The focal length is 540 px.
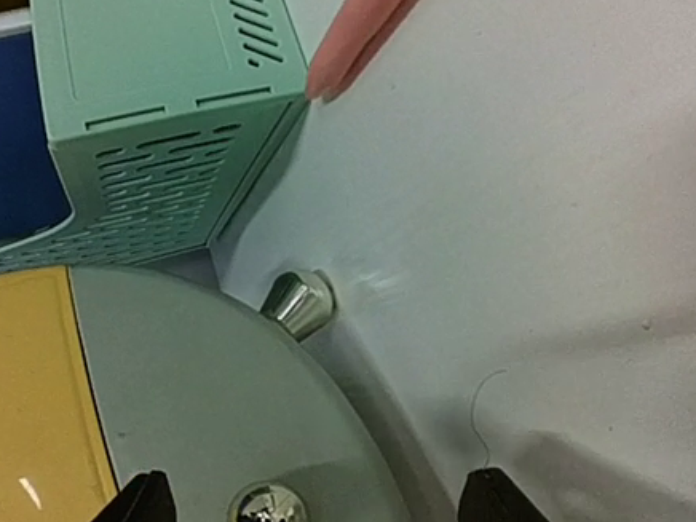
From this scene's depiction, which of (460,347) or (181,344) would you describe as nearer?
(460,347)

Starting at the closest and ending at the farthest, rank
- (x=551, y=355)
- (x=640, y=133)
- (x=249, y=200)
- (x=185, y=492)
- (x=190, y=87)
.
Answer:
(x=640, y=133), (x=551, y=355), (x=185, y=492), (x=190, y=87), (x=249, y=200)

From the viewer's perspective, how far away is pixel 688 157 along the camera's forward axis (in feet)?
0.220

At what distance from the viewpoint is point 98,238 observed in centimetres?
27.6

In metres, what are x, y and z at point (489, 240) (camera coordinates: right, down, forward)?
(0.031, -0.004, 0.117)

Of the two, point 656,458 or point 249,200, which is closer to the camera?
point 656,458

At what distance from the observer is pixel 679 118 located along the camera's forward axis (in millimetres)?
66

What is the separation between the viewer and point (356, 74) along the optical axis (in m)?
0.147

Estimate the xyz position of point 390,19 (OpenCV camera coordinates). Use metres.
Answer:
(0.011, -0.059, 0.124)

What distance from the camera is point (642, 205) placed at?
77 millimetres

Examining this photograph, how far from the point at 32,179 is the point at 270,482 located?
8.79 inches

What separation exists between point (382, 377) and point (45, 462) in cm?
11.7

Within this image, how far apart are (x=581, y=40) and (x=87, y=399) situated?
157 millimetres

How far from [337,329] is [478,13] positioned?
0.148 metres

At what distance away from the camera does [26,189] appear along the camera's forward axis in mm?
274

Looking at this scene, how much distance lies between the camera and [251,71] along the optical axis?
6.69 inches

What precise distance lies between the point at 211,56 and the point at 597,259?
13.5 centimetres

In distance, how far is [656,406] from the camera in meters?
0.083

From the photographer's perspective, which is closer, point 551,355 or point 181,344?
point 551,355

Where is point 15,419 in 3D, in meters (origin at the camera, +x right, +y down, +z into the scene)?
(-0.100, 0.050, 0.139)

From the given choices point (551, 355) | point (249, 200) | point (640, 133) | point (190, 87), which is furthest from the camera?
point (249, 200)

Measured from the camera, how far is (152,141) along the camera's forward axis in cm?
17.7

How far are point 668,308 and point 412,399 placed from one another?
109 mm
